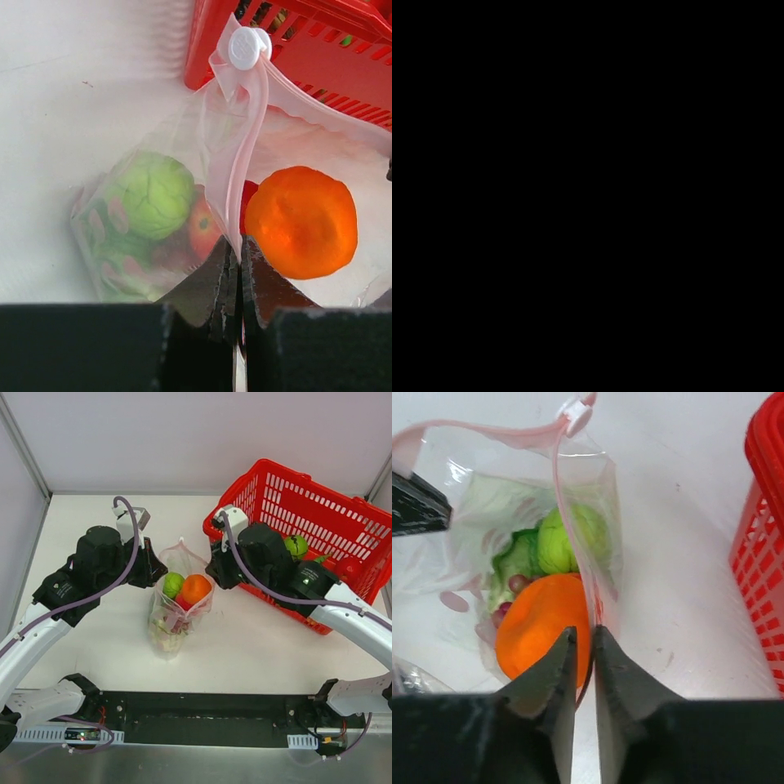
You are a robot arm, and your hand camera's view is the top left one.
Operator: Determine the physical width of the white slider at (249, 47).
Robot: 0.7 inches
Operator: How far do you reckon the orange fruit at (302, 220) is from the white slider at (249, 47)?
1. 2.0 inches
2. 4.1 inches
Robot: 2
